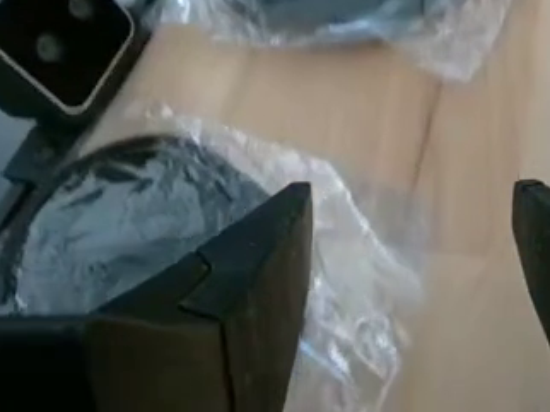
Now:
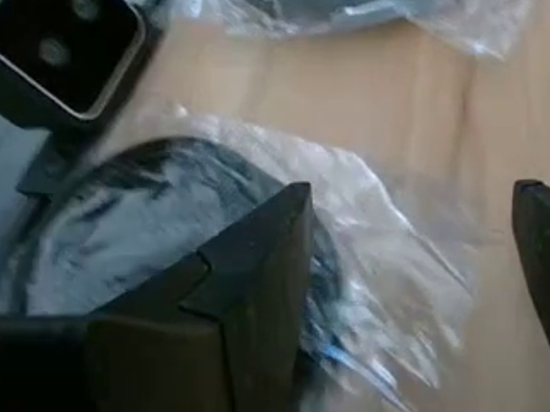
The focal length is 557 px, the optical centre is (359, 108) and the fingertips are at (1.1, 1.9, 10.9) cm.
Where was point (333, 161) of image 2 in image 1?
[306, 167]
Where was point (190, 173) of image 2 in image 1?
[172, 170]
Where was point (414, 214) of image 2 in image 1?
[375, 221]
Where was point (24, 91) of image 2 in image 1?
[18, 84]
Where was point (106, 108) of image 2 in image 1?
[94, 104]
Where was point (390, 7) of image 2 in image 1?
[368, 28]
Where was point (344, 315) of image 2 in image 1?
[309, 309]
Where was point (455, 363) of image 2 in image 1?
[404, 356]
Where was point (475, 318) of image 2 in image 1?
[426, 317]
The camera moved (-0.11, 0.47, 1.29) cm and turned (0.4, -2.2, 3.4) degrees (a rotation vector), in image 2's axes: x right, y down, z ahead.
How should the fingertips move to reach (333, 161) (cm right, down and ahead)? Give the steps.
Same point in image 1: (306, 167)
Lens distortion: small
Corrected for the turn = (306, 167) rotated by (-0.4, 2.2, -3.4) degrees = (331, 173)
Parallax in y = 173 - 161 = 12 px
Pixels from centre = 173 - 108 = 65 px
Depth = (focal length * move down - pixels from centre * move ahead) / parallax = (557 * 0.47 - 65 * 1.29) / 12 = (261.79 - 83.85) / 12 = 177.94 / 12 = 14.8 cm
Right of the camera = (x - centre x) * depth / focal length = (333 - 359) * 14.8 / 557 = -0.7 cm
Down from the camera = (y - centre y) * depth / focal length = (161 - 108) * 14.8 / 557 = 1.4 cm
From the fingertips = (right, down, depth) - fingertips = (-0.7, 1.4, 14.8) - (1.1, 1.9, 10.9) = (-1.8, -0.5, 3.9) cm
If I closed now, would that point be between the fingertips? no
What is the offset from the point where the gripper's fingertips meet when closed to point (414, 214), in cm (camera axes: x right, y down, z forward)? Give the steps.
Same point in image 1: (375, 221)
Lens distortion: small, but the shift is too small to rely on once the turn is undone
Depth: about 12.9 cm
Right of the camera = (x - centre x) * depth / focal length = (414 - 359) * 12.9 / 557 = 1.3 cm
Down from the camera = (y - centre y) * depth / focal length = (214 - 108) * 12.9 / 557 = 2.5 cm
From the fingertips = (right, down, depth) - fingertips = (1.3, 2.5, 12.9) - (1.1, 1.9, 10.9) = (0.2, 0.6, 2.0) cm
If I closed now, would that point be between the fingertips? no
